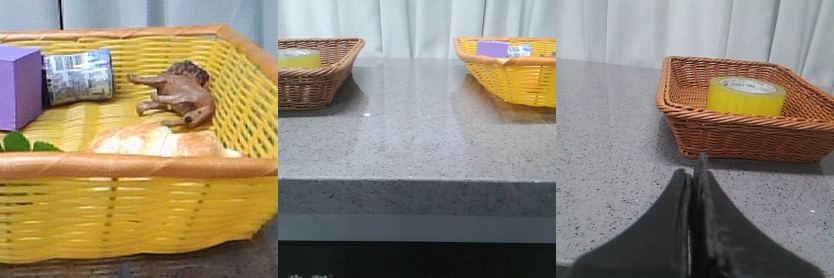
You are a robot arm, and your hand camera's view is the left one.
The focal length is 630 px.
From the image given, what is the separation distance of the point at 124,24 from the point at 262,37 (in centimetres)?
16.5

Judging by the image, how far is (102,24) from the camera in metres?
0.756

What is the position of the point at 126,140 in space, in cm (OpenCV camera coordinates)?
(-0.6, 0.1, 32.4)

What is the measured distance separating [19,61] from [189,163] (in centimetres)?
27.8

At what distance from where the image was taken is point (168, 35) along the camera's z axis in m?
0.616

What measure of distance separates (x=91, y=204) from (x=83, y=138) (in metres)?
0.232

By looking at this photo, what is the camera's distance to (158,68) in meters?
0.617

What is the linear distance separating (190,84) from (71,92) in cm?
11.0

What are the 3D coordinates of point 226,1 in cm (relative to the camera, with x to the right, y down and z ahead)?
(10.1, -15.9, 74.7)

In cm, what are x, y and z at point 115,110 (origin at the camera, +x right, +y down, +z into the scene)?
(-2.1, -2.6, 56.8)

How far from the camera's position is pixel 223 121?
49.0 centimetres

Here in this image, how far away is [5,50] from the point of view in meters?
0.528

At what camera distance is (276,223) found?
37.2 cm

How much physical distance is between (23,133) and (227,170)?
288mm

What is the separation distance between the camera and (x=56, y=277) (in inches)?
12.62

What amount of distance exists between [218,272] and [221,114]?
208mm

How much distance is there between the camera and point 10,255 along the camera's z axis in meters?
0.294

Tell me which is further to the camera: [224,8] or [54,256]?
[224,8]

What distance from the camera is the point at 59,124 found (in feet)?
1.771
